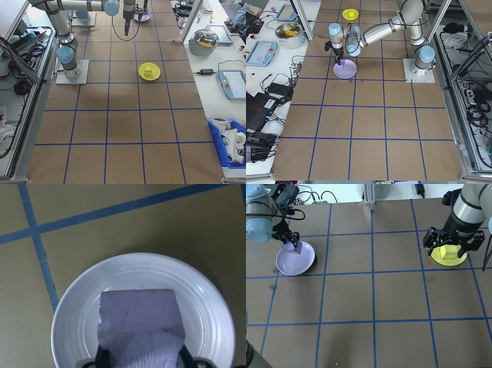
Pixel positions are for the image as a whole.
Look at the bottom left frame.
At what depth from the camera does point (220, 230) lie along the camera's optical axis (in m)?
0.222

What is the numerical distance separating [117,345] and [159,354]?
28 mm

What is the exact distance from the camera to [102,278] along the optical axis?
0.224 metres

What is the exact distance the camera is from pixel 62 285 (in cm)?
24.2

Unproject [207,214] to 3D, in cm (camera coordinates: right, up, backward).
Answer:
(9.3, 6.8, -22.1)

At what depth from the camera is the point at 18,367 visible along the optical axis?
0.262 metres

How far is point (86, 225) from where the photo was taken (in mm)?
230

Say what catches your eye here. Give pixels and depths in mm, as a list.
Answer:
- purple block (138, 326): 133 mm

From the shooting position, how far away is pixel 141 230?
0.747 feet

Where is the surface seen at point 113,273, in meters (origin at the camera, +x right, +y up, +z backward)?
(-0.011, 0.003, -0.223)

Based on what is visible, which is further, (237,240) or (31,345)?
(31,345)

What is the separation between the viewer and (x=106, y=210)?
22.7 cm

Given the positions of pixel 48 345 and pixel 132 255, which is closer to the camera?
pixel 132 255

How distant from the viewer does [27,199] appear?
230mm

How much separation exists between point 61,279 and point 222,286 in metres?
0.188

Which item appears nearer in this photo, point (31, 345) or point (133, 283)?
point (133, 283)

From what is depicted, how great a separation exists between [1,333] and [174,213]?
255 mm

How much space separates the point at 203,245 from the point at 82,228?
13.8cm
